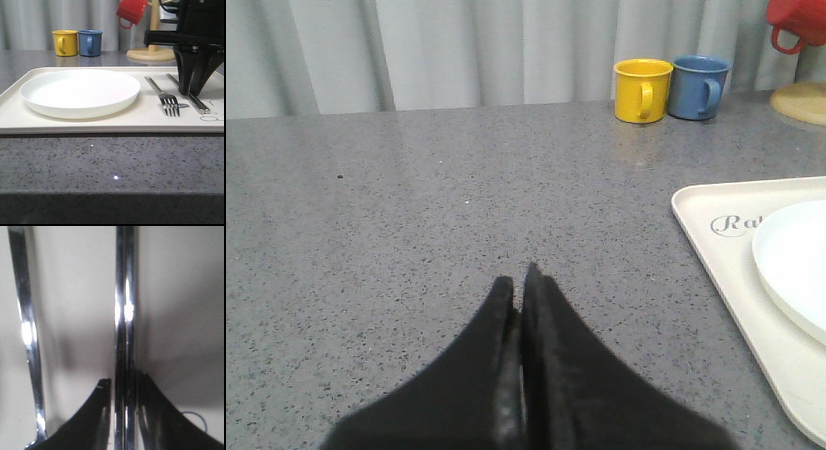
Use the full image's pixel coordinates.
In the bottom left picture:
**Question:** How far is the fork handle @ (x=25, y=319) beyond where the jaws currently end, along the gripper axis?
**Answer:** 15 millimeters

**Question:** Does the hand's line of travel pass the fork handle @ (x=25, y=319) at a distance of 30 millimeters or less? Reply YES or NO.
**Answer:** NO

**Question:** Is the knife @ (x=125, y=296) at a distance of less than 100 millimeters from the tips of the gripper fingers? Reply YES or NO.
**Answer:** YES

